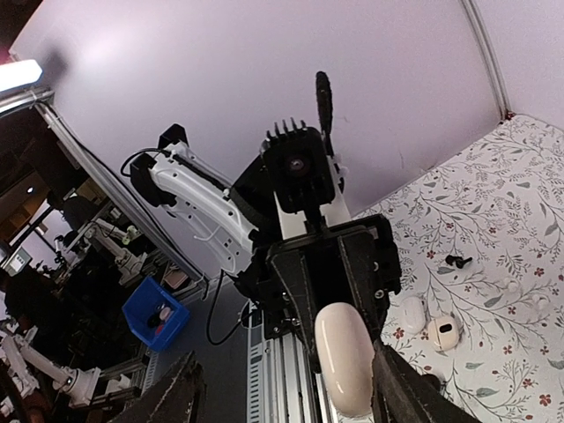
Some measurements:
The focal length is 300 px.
depth of the case at column 344, row 357: 4.3 inches
point column 465, row 298 range from camera: 15.8 inches
depth to point column 213, row 48: 23.1 inches
point column 193, row 79 depth from viewpoint: 24.3 inches
point column 53, row 226 z-depth: 124.3 inches
point column 252, row 397 z-depth: 19.2 inches
camera depth of point column 315, row 380: 18.0 inches
depth of point column 57, row 156: 28.7 inches
